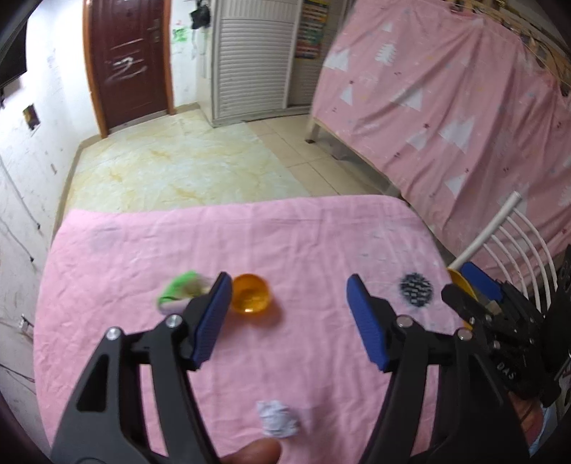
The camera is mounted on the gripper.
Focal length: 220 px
Comparing point (100, 208) and the table seen at (307, 229), the more distant object is point (100, 208).
The segment joining the table seen at (307, 229) and the black-and-white checkered blob seen at (416, 289) has a length of 0.162 metres.
In camera coordinates, the crumpled green-and-white wrapper seen at (182, 290) has a depth of 0.177 metres.
Of point (102, 245) and point (107, 155), the lower depth value goes to point (102, 245).
